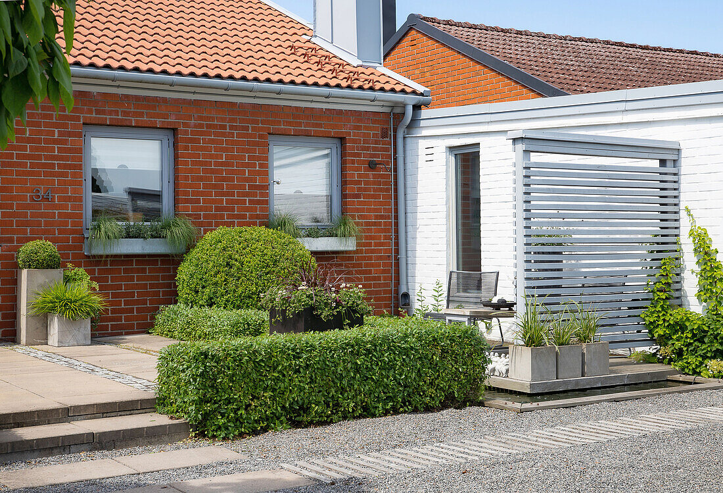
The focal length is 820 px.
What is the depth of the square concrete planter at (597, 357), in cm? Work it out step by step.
Endpoints: (595, 342), (595, 375)
Physical size ≈ 31.1 cm
Apparent size = 375 − 342 = 33 px
Depth = focal length × physical size ÷ apparent size = 820 × 31.1 ÷ 33 = 772.8 cm
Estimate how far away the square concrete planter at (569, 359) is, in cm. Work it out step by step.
Endpoints: (569, 345), (569, 378)
Physical size ≈ 30.4 cm
Apparent size = 378 − 345 = 33 px
Depth = focal length × physical size ÷ apparent size = 820 × 30.4 ÷ 33 = 755.4 cm
